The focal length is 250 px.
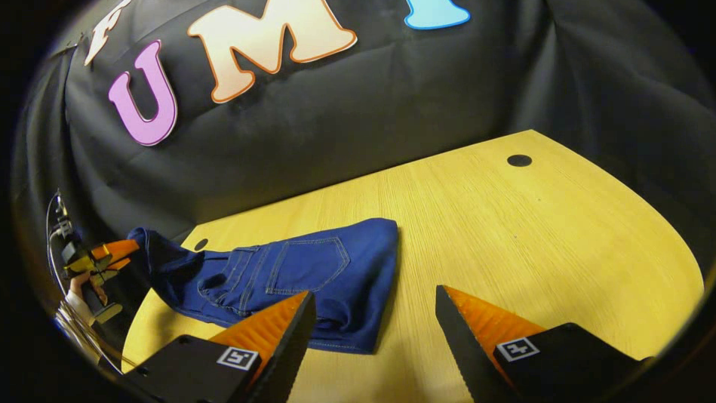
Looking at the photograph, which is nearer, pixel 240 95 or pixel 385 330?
pixel 385 330

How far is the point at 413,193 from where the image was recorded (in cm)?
47.5

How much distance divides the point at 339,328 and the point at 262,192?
1.583ft

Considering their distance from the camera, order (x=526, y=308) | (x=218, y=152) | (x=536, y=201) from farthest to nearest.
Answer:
1. (x=218, y=152)
2. (x=536, y=201)
3. (x=526, y=308)

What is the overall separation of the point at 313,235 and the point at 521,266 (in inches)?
12.91

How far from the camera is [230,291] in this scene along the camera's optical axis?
335 mm

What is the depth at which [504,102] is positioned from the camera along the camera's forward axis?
20.17 inches

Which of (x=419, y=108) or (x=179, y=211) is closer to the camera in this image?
(x=419, y=108)

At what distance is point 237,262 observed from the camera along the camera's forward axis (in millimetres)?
402

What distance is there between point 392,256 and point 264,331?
0.240 m

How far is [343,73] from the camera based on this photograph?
46.4cm

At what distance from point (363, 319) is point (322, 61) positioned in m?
0.545

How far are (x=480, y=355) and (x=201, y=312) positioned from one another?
421 millimetres

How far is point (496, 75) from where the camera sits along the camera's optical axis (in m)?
0.470

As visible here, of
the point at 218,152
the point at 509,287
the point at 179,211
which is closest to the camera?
the point at 509,287

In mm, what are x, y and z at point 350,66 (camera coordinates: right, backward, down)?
(-21, -455, -338)

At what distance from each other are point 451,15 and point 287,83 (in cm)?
44.6

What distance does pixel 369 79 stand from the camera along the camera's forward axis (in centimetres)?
47.5

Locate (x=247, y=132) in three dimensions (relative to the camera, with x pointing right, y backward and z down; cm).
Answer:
(-27.1, -51.9, -18.6)

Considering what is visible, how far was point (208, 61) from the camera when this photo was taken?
1.308 feet

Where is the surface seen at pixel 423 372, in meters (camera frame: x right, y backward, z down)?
(0.064, -0.183, 0.202)

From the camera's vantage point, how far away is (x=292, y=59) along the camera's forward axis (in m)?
0.433

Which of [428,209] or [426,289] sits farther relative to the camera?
[428,209]
